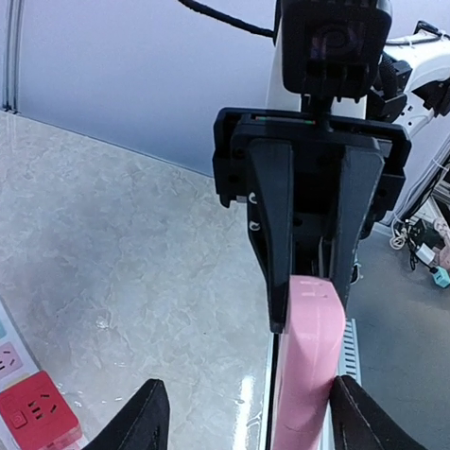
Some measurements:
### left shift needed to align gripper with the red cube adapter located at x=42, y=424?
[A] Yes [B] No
A

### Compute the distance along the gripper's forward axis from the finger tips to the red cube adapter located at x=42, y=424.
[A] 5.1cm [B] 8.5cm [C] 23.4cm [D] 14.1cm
A

